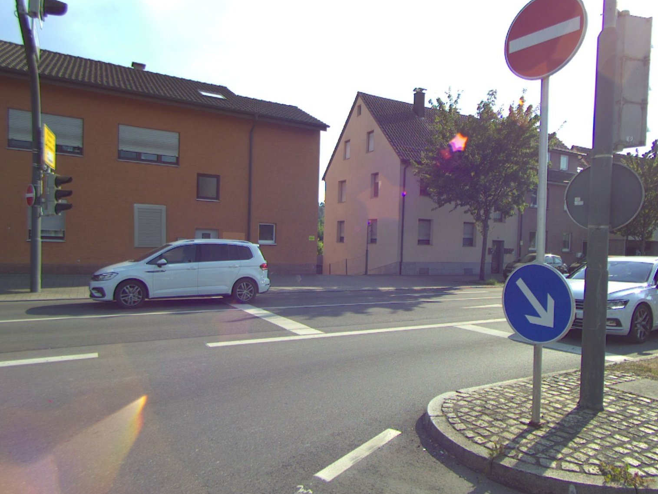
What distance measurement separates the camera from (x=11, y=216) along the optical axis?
1530cm

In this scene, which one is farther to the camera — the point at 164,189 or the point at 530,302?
the point at 164,189

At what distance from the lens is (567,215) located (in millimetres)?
3714

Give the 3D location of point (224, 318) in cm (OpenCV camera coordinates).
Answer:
(-215, 142, 878)

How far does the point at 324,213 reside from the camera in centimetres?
3091

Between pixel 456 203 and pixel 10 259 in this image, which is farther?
pixel 456 203

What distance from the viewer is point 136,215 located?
69.1ft

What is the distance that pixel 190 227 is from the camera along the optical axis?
721 inches

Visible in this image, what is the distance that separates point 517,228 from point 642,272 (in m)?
20.4

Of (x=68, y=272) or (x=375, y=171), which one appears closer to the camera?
(x=68, y=272)

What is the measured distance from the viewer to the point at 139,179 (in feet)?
56.7

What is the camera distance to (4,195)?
15172 mm

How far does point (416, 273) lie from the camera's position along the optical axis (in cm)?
2351

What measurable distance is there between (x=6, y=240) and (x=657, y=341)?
747 inches

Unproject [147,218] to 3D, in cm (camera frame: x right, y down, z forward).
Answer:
(-748, -115, 1771)

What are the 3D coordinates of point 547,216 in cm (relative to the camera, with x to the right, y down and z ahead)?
(1474, -196, 2880)

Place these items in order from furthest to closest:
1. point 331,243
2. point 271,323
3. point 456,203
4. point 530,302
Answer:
point 331,243, point 456,203, point 271,323, point 530,302

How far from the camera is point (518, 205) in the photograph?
75.2 feet

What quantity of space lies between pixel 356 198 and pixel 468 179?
28.4 feet

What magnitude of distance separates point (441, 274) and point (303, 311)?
15.0 meters

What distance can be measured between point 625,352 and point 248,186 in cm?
1593

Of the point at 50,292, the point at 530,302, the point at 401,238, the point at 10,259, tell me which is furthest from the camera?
the point at 401,238

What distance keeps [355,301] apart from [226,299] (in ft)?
11.8
